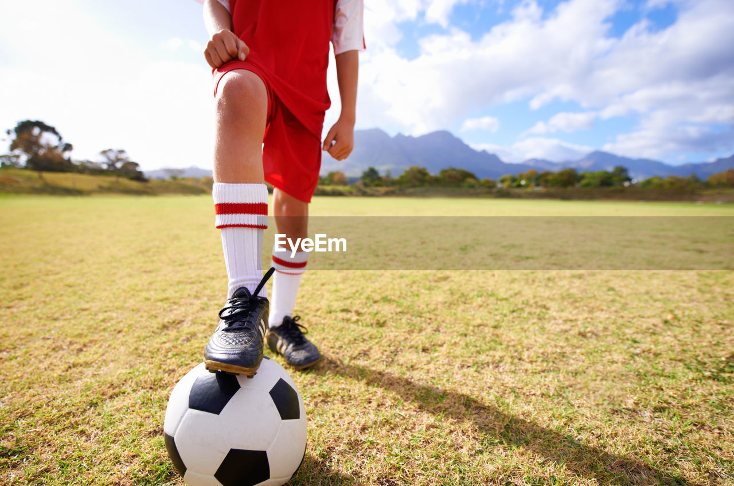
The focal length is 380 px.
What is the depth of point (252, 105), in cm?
55.4
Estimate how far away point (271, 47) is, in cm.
65.2
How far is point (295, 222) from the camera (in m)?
0.82
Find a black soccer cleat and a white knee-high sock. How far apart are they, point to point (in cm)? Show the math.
Black soccer cleat: at (239, 333), depth ≈ 51.4 cm
White knee-high sock: at (242, 231), depth ≈ 56.0 cm
Difference in the image plane ≈ 13.8 cm
Depth difference = 56.0 - 51.4 = 4.6 cm
Straight-line distance = √(difference in the image plane² + depth difference²) = √(13.8² + 4.6²) = 14.5 cm
